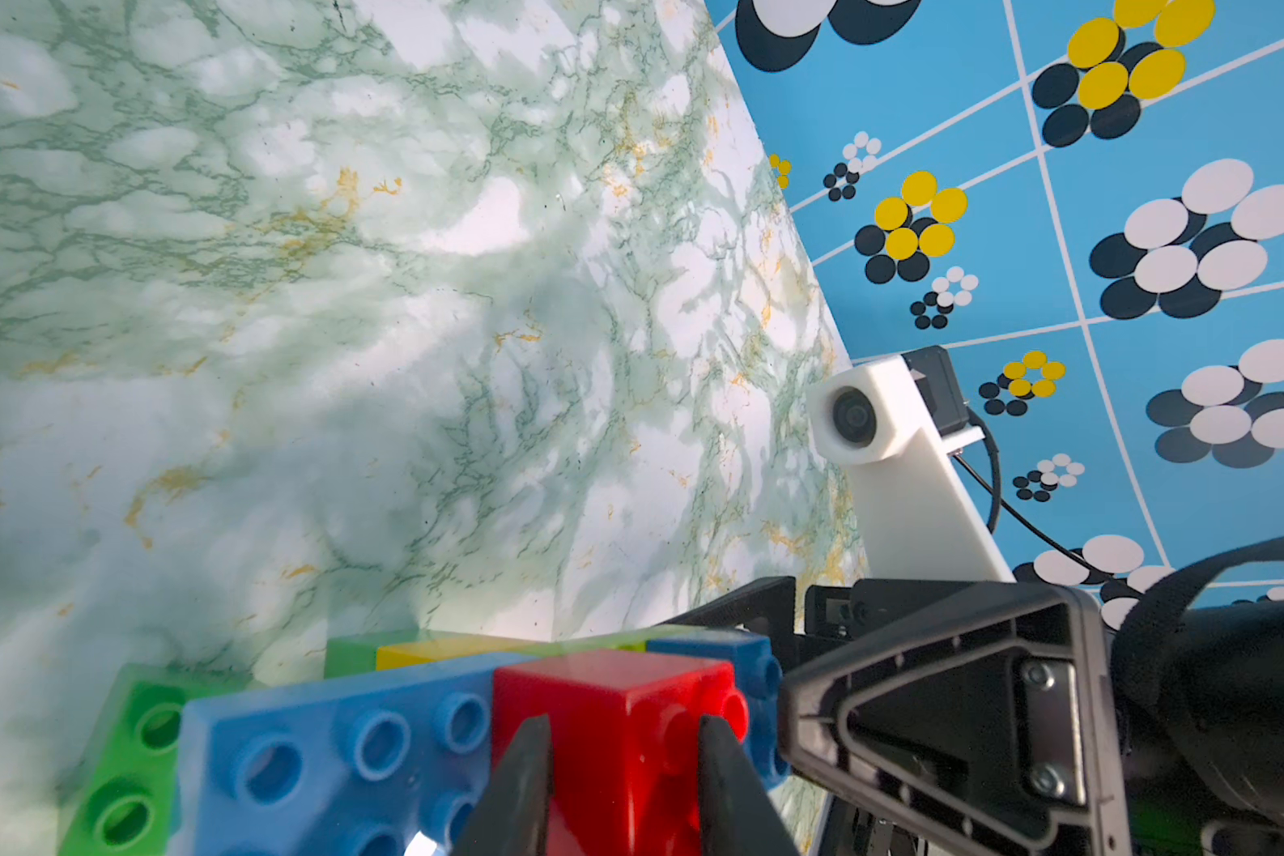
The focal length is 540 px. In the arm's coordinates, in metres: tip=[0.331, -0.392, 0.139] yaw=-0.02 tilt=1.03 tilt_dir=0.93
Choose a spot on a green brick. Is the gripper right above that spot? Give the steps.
Green brick: pixel (113, 822)
Spot straight below the gripper: (610, 748)
Gap right in the picture ≈ -0.058 m
Gap up in the picture ≈ -0.016 m
Picture right, in the arm's axes = (cos(yaw), sin(yaw)) = (cos(-0.02), sin(-0.02)) = (1.000, -0.020)
Picture up, in the arm's axes = (-sin(yaw), cos(yaw)) = (0.020, 1.000)
Move = gap right × picture right + gap up × picture up = -0.058 × (1.000, -0.020) + (-0.016) × (0.020, 1.000) = (-0.058, -0.015) m
Goal = tip + move = (0.331, -0.392) + (-0.058, -0.015) = (0.273, -0.407) m
Distance to move = √((-0.058)² + (-0.015)²) = 0.060 m
Lined up (within 0.02 m)? 0.060 ≥ 0.02, so no
